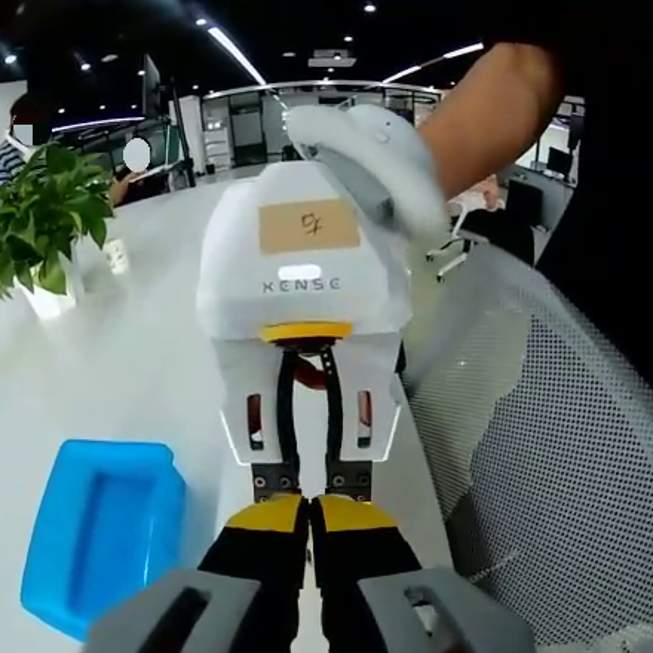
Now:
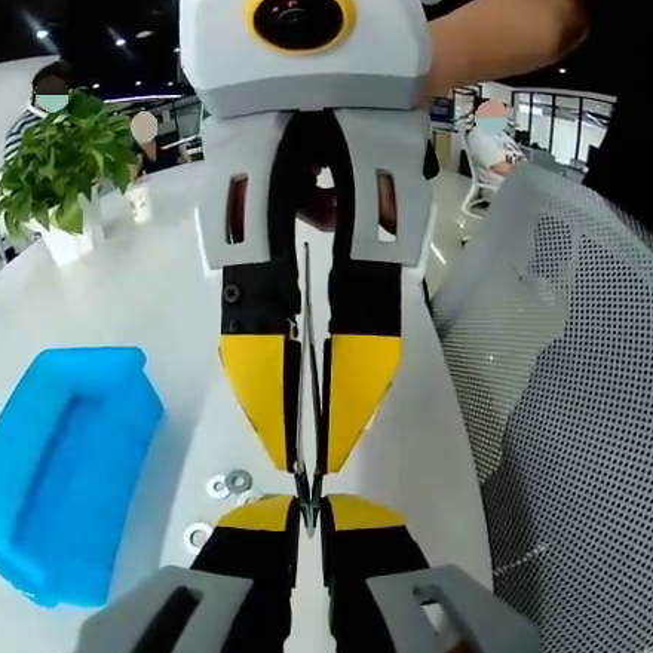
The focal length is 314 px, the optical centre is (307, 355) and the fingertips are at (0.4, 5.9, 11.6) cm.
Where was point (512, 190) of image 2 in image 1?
[477, 267]
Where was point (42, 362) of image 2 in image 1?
[68, 453]
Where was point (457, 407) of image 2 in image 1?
[423, 455]
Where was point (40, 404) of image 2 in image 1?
[73, 489]
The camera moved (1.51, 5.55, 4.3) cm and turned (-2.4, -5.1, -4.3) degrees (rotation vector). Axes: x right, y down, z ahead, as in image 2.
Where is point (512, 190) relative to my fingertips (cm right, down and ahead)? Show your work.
Match in image 1: (477, 267)
Lens distortion: too large to triangulate
Estimated depth ≈ 18.5 cm
Right of the camera ≈ 16.4 cm
Down from the camera ≈ -13.1 cm
Offset = (right, down, depth) - fingertips = (16.4, -13.1, 18.5) - (0.4, 5.9, 11.6) = (16.0, -19.0, 6.9) cm
Between the fingers? no
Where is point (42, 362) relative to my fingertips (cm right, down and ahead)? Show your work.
Match in image 1: (68, 453)
Lens distortion: too large to triangulate
Estimated depth ≈ 18.8 cm
Right of the camera ≈ -21.6 cm
Down from the camera ≈ 0.6 cm
Offset = (right, down, depth) - fingertips = (-21.6, 0.6, 18.8) - (0.4, 5.9, 11.6) = (-22.0, -5.3, 7.2) cm
Between the fingers? no
